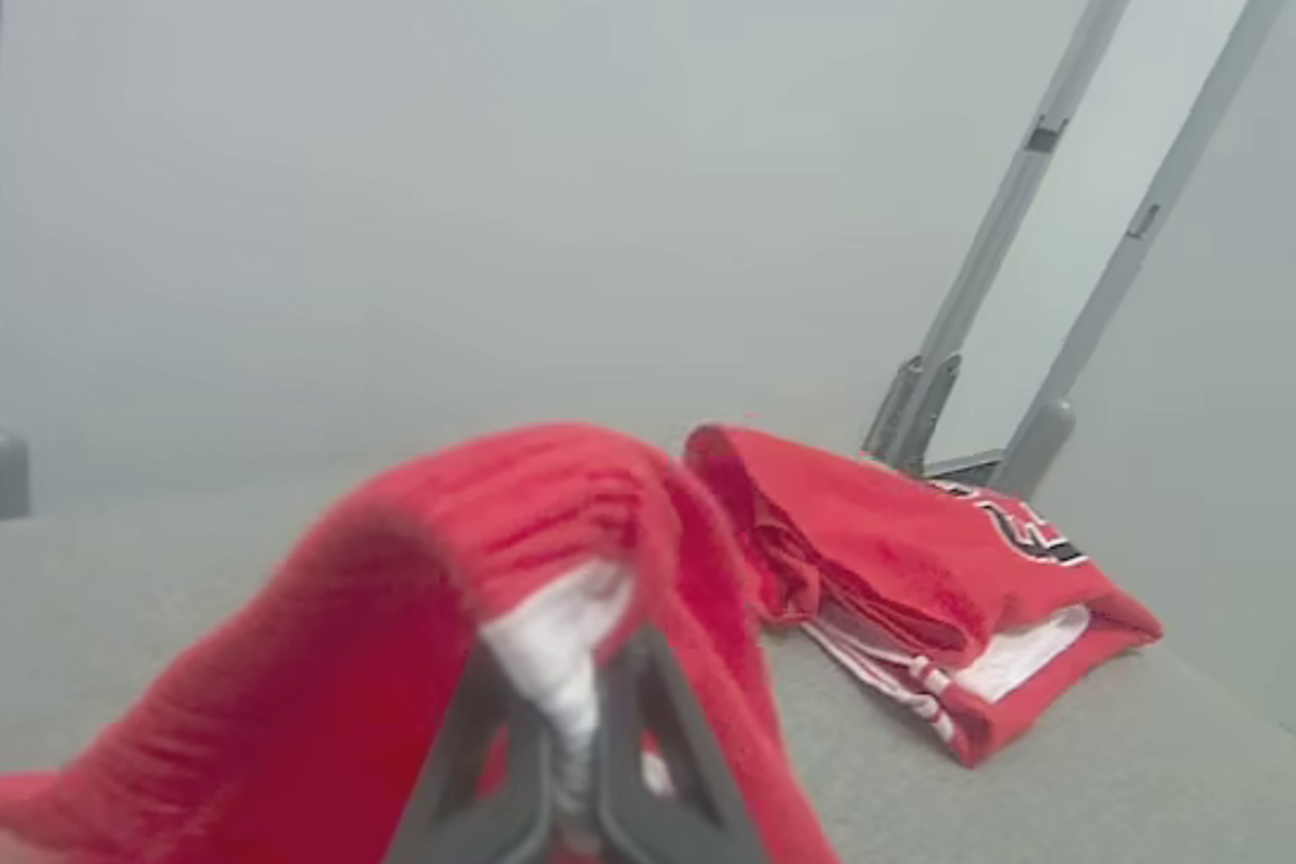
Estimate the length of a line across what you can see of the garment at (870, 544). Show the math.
Actual span ≈ 19.3 cm
Endpoints: (705, 428), (1068, 684)
Span in the image = √((1068 - 705)² + (684 - 428)²) = 444 px
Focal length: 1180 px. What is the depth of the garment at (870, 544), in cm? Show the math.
Distance = focal length × actual span / span in the image = 1180 × 19.3 / 444 = 51.3 cm
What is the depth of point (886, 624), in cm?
46.5
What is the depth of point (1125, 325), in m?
1.046
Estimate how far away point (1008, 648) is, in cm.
50.6
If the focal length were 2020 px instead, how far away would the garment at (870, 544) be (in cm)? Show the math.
Distance = focal length × actual span / span in the image = 2020 × 19.3 / 444 = 87.8 cm
